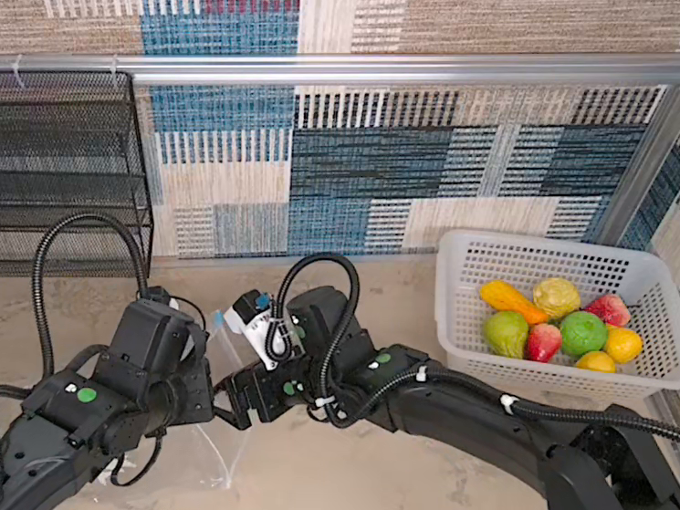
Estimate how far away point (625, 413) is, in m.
0.527
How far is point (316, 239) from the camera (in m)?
1.238
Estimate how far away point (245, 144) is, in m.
1.092
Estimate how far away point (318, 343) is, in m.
0.735
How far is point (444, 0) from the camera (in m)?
0.909
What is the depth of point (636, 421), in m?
0.524
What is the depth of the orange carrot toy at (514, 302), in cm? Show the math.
Edge pixels: (482, 286), (546, 318)
Real span ≈ 11.1 cm
Apparent span = sqrt((546 - 482)^2 + (318 - 286)^2) = 72 px
Focal length ≈ 690 px
Distance from the camera = focal length * real span / apparent span = 690 * 11.1 / 72 = 106.4 cm
